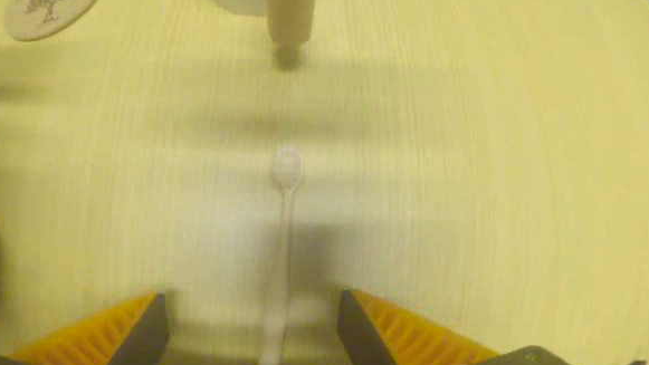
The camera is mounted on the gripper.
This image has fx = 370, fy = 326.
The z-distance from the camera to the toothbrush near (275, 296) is 16.4 cm.
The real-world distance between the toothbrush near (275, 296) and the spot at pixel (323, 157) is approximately 8.1 cm.
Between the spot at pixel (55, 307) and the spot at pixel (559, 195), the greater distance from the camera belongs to the spot at pixel (559, 195).
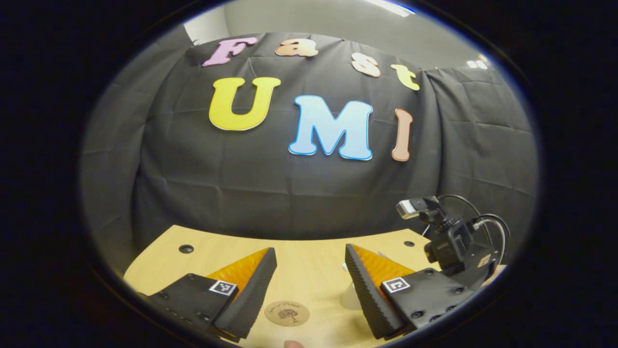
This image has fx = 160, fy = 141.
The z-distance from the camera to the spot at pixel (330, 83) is 67.2 cm.
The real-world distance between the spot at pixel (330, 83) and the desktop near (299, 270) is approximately 95.9 cm.
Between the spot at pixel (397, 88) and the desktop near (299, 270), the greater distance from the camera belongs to the spot at pixel (397, 88).
